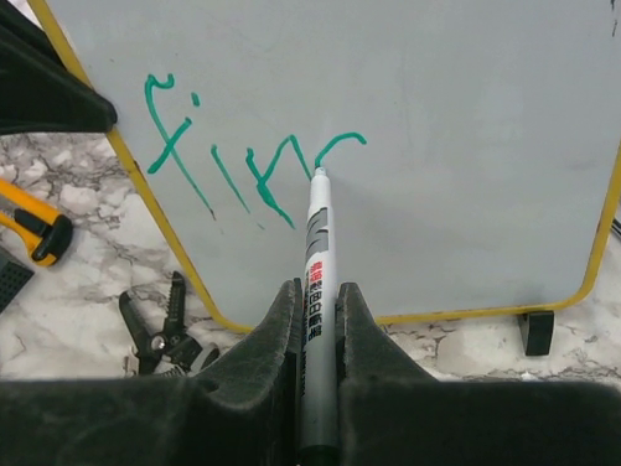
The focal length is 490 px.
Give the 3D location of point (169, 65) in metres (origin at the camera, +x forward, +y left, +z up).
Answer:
(0.178, 0.051, 0.060)

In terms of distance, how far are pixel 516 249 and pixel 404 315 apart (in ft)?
0.241

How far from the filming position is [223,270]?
0.256m

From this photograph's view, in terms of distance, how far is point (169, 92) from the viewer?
0.610 feet

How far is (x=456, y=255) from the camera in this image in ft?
0.767

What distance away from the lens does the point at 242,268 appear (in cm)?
25.5

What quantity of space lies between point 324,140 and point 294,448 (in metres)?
0.126

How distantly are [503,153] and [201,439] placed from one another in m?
0.176

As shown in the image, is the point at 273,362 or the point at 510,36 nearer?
the point at 273,362

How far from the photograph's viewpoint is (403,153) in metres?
0.195

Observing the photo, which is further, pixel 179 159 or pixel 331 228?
pixel 179 159

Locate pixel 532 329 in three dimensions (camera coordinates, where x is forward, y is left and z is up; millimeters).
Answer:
(259, -123, -53)

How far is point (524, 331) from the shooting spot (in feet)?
0.876

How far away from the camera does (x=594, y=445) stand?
1.20 inches

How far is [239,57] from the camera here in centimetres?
17.3

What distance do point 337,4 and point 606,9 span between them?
0.287 ft
